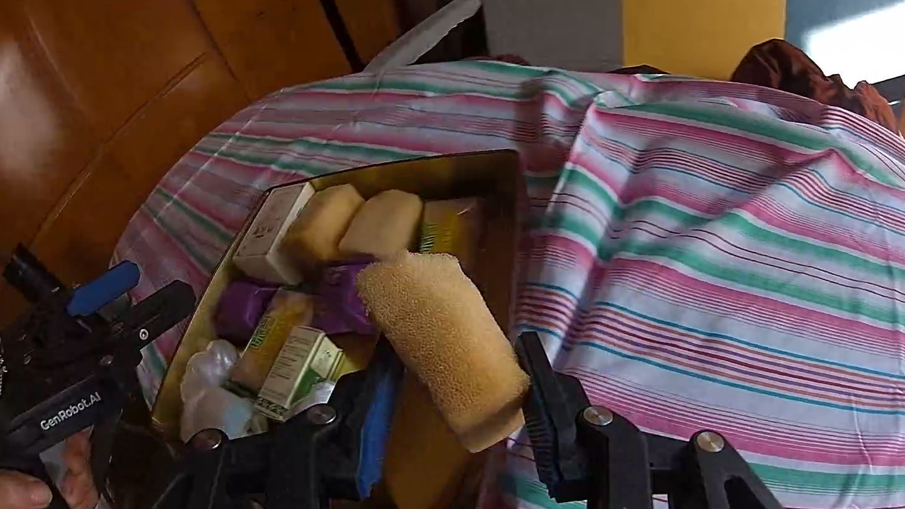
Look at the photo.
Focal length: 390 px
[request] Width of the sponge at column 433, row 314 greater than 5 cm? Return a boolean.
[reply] false
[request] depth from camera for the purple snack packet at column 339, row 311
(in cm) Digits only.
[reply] 27.2
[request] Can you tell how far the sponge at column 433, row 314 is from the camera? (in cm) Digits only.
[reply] 10.2
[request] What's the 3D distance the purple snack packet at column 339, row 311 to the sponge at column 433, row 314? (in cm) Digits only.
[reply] 19.2
